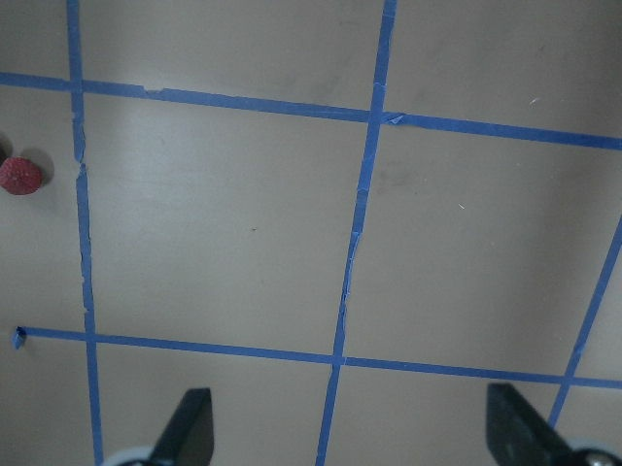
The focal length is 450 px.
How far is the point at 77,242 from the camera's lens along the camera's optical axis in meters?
0.407

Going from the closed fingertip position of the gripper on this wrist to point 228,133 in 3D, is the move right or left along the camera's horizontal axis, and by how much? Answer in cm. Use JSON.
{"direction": "left", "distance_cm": 8.2}

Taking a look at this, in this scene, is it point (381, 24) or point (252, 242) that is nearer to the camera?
point (381, 24)

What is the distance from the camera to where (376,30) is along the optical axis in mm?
349

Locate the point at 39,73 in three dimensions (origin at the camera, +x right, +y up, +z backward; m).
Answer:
(-0.218, 0.129, -0.359)

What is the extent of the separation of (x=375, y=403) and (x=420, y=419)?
0.173 feet

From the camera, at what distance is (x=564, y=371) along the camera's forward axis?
0.453 m

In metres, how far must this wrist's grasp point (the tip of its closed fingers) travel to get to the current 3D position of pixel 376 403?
0.333

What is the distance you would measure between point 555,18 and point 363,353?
0.331 metres

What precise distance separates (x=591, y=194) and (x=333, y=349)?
27.3 cm

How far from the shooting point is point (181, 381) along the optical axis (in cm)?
45.8

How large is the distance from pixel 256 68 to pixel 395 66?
0.110 meters

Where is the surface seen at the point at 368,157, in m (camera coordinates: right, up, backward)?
(0.048, 0.065, -0.382)

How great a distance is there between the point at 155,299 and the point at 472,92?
335 millimetres

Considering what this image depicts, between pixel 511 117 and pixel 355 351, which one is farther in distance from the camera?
pixel 355 351

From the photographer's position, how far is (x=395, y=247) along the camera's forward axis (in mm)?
409

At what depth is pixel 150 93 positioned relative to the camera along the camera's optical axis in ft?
1.195

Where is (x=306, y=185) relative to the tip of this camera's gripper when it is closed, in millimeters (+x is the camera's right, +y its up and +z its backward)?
(-17, 100, -230)

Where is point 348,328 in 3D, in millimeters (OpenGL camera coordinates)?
(35, -91, -438)

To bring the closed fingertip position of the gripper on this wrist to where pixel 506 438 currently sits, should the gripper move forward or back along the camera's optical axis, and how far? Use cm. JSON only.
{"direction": "back", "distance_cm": 3.0}

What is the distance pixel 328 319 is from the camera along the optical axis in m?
0.434

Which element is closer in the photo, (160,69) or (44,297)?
(160,69)

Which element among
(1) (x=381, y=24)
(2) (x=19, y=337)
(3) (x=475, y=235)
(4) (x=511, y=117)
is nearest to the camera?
(1) (x=381, y=24)

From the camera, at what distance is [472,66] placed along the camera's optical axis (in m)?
0.357

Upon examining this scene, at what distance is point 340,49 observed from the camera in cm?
35.3

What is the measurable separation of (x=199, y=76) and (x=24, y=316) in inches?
11.30

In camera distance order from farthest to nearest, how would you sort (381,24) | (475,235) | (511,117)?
(475,235) → (511,117) → (381,24)
